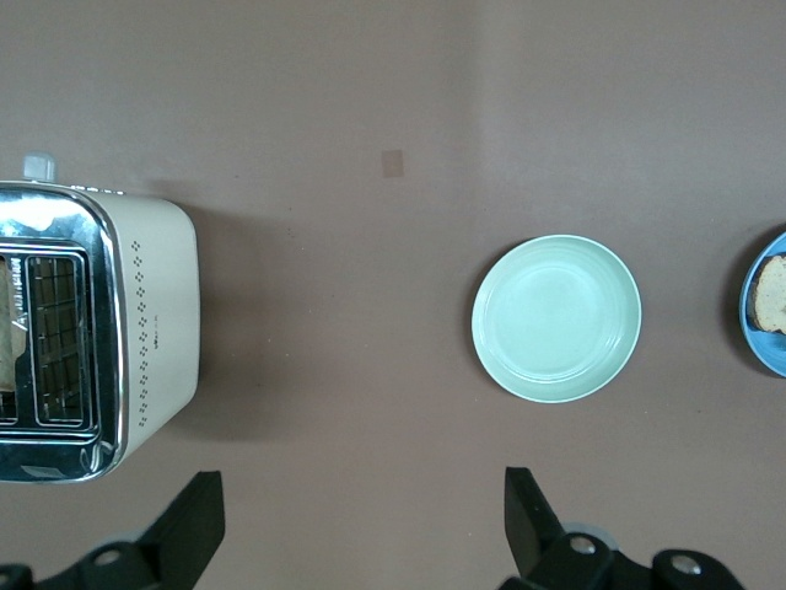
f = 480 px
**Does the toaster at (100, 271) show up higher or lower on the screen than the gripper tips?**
higher

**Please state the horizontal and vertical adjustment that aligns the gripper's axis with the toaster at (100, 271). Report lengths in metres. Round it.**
left: 0.22m, up: 0.07m

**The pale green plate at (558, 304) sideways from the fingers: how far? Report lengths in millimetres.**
right: 200mm

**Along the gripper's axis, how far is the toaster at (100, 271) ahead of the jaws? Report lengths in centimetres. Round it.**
21cm

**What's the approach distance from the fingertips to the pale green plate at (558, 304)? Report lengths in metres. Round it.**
0.40m

